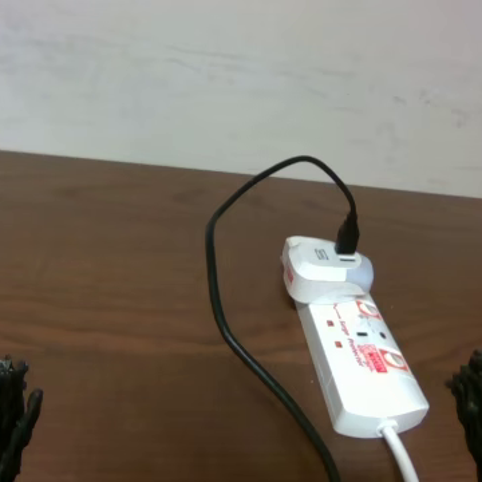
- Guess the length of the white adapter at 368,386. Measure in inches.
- About 6.2 inches, I think.
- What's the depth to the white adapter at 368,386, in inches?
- Around 11.0 inches.
